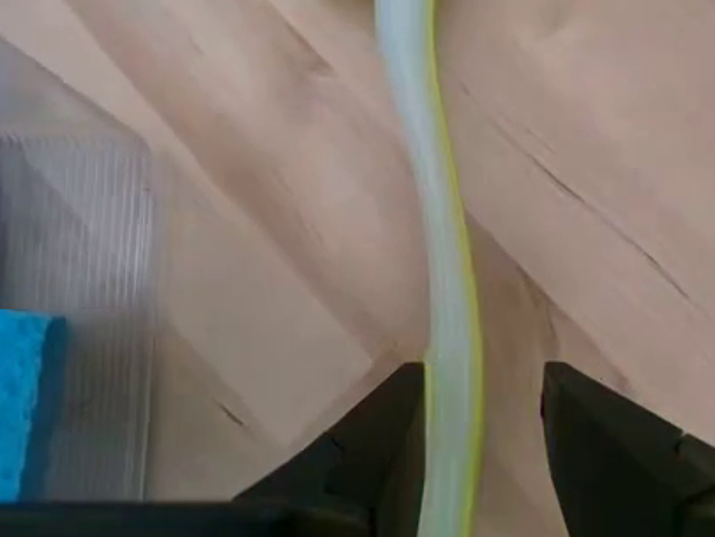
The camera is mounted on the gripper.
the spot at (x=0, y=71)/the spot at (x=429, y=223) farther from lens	spot at (x=0, y=71)
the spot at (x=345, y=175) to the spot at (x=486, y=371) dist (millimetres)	74
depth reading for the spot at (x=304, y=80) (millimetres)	184
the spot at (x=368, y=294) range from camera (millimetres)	176
